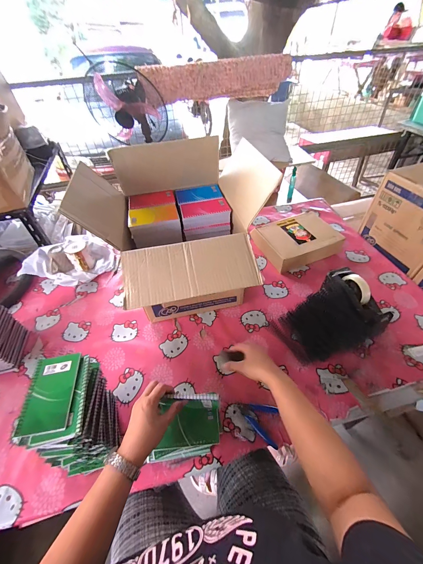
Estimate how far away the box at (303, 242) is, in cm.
91.8
